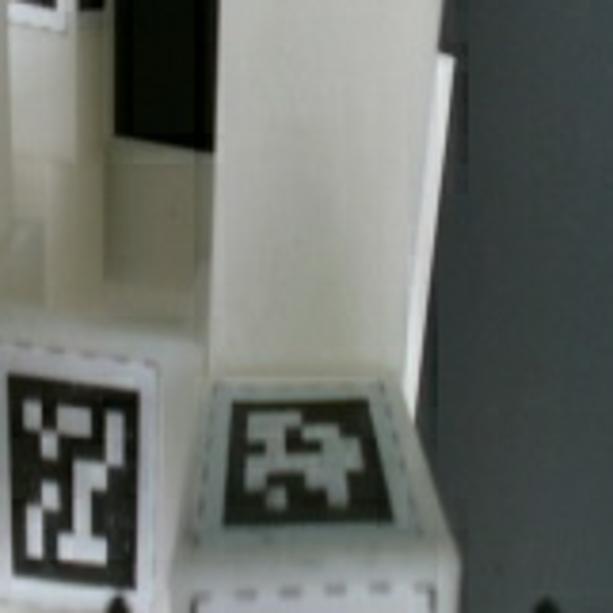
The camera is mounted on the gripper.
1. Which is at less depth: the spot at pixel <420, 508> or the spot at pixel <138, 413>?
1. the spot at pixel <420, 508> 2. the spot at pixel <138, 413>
1
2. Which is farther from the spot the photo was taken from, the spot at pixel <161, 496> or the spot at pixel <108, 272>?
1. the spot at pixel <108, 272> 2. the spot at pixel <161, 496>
1
